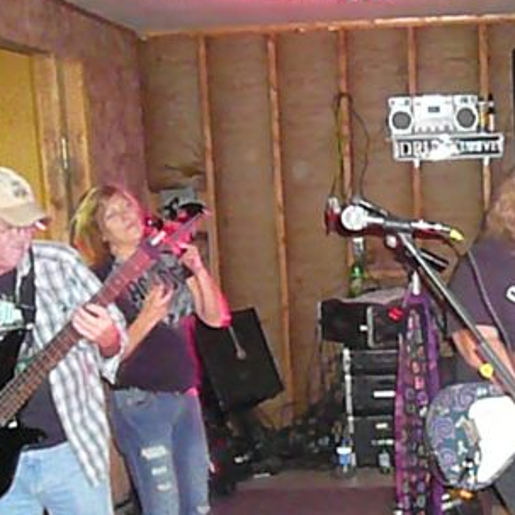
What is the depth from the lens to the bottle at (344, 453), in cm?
610.3
